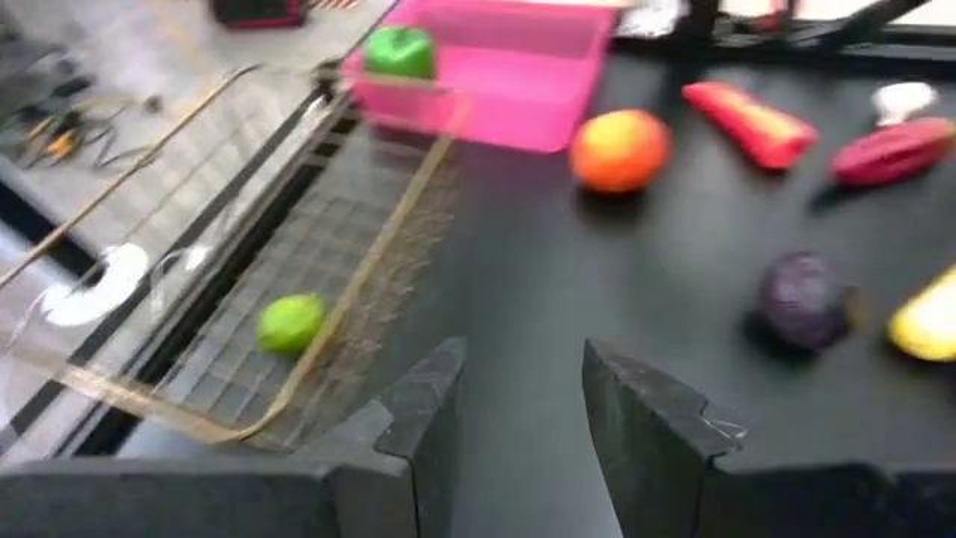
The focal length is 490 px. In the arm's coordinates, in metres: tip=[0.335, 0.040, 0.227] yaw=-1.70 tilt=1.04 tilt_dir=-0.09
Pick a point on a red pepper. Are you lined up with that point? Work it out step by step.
Red pepper: pixel (771, 135)
Spot straight below the gripper: below the picture
Offset right in the picture ~ 0.245 m
Offset up in the picture ~ 0.326 m
Picture right, in the arm's axes = (cos(yaw), sin(yaw)) = (cos(-1.70), sin(-1.70)) = (-0.129, -0.992)
Picture up, in the arm's axes = (-sin(yaw), cos(yaw)) = (0.992, -0.129)
Move = offset right * picture right + offset up * picture up = 0.245 * (-0.129, -0.992) + 0.326 * (0.992, -0.129) = (0.292, -0.285) m
New position = tip + move = (0.335, 0.040) + (0.292, -0.285) = (0.627, -0.245) m
Distance to move = sqrt(0.292**2 + (-0.285)**2) = 0.408 m
Lined up (within 0.02 m)? 0.408 >= 0.02, so no
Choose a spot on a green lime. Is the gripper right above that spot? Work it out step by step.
Green lime: pixel (290, 320)
Spot straight below the gripper: below the picture
Offset right in the picture ~ -0.167 m
Offset up in the picture ~ 0.144 m
Picture right, in the arm's axes = (cos(yaw), sin(yaw)) = (cos(-1.70), sin(-1.70)) = (-0.129, -0.992)
Picture up, in the arm's axes = (-sin(yaw), cos(yaw)) = (0.992, -0.129)
Move = offset right * picture right + offset up * picture up = -0.167 * (-0.129, -0.992) + 0.144 * (0.992, -0.129) = (0.164, 0.147) m
New position = tip + move = (0.335, 0.040) + (0.164, 0.147) = (0.499, 0.187) m
Distance to move = sqrt(0.164**2 + 0.147**2) = 0.220 m
Lined up (within 0.02 m)? 0.220 >= 0.02, so no
